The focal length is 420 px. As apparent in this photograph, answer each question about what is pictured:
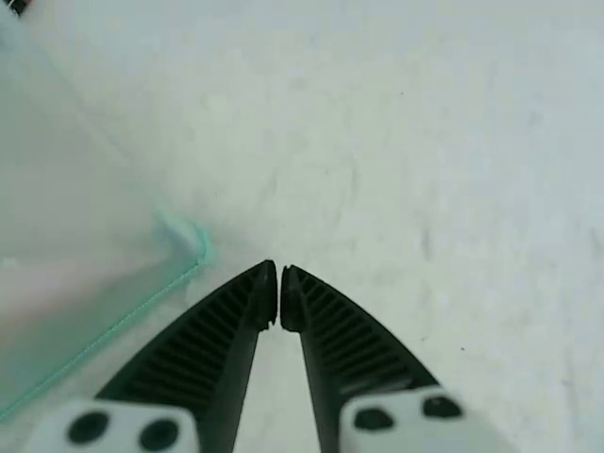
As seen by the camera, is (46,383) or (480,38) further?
(480,38)

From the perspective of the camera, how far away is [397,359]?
0.09 m

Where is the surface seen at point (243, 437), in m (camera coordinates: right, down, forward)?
(-0.027, 0.085, 0.172)

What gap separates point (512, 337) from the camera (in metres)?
0.19

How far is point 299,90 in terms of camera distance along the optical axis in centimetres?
23.7

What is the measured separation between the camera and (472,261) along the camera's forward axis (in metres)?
0.20

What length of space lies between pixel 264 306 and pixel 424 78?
7.01 inches

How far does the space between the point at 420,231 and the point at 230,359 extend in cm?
13.4

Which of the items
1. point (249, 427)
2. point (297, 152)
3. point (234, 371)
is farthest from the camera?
point (297, 152)

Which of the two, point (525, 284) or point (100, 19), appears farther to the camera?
point (100, 19)

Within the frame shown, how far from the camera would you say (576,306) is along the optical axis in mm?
193

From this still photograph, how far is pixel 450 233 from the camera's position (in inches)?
8.11

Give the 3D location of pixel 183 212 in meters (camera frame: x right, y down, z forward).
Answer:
(-0.063, -0.007, 0.209)

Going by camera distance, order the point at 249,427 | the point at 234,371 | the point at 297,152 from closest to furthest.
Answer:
the point at 234,371 < the point at 249,427 < the point at 297,152

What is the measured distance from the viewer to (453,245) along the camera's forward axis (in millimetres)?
204

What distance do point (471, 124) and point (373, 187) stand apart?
0.218 feet

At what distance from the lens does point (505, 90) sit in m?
0.24

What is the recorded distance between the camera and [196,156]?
0.22 metres

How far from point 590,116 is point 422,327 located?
0.15 metres

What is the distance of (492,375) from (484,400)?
11mm

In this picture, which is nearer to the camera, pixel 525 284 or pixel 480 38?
pixel 525 284

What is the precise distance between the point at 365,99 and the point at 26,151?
18.1 cm

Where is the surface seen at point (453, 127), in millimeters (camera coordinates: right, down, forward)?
(76, -53, 228)
